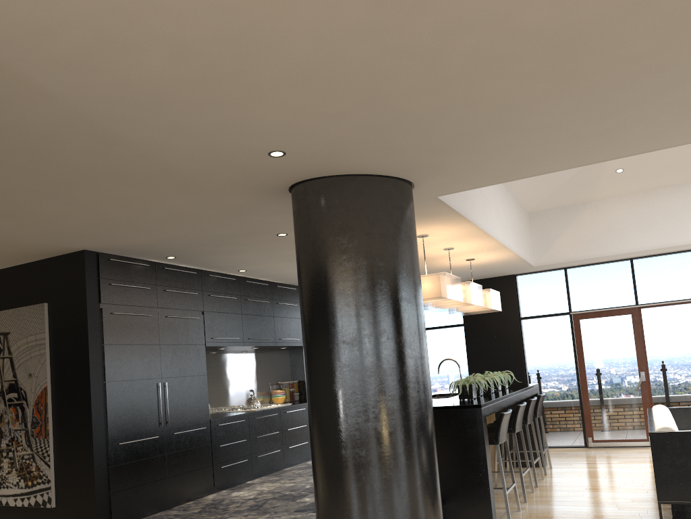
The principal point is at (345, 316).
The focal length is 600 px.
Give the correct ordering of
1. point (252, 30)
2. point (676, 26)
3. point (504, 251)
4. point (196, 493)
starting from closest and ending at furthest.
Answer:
point (252, 30)
point (676, 26)
point (196, 493)
point (504, 251)

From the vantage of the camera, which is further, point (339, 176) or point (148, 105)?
point (339, 176)

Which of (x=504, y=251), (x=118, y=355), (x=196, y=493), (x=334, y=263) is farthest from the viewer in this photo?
(x=504, y=251)

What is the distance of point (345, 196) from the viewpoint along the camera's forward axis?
3.93 meters

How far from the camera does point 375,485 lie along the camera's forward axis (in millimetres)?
3769

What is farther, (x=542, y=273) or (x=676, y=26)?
(x=542, y=273)

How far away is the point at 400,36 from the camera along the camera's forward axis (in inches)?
92.1

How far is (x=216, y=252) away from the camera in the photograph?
6.00m

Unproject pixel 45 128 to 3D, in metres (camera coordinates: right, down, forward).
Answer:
(-1.45, -0.91, 2.89)

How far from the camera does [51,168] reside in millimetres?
3403

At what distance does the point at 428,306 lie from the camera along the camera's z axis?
20.5 ft

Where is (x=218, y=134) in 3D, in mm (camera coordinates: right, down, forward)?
(-668, -953, 3126)

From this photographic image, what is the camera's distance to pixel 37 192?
12.4 ft

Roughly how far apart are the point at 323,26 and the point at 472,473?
12.9 ft

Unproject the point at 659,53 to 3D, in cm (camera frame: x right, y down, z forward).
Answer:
(140, -117, 265)

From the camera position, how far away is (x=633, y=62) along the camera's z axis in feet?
8.89

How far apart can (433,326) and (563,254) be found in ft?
8.07

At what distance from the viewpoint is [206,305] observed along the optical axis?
6813 mm

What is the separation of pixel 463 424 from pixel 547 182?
4155 mm

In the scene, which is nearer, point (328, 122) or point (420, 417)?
point (328, 122)

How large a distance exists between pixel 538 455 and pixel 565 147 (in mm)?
4255

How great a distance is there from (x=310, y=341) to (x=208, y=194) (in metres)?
1.25

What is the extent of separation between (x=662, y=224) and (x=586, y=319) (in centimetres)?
171
